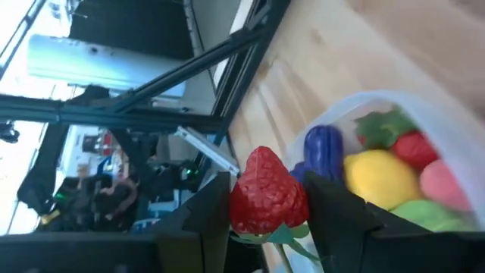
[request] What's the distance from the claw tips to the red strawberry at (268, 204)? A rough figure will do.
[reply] Around 0.02 metres to the red strawberry at (268, 204).
